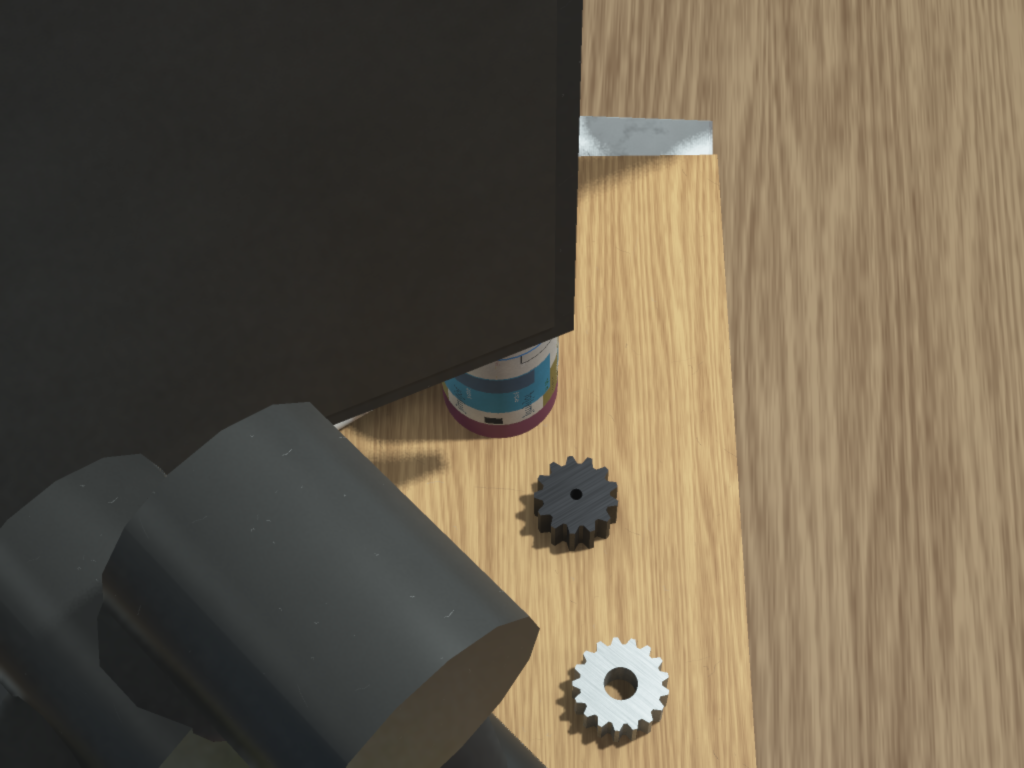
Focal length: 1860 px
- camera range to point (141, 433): 68.9 cm
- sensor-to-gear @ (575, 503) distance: 84.9 cm
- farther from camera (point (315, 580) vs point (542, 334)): point (542, 334)
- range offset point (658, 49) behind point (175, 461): 100.9 cm
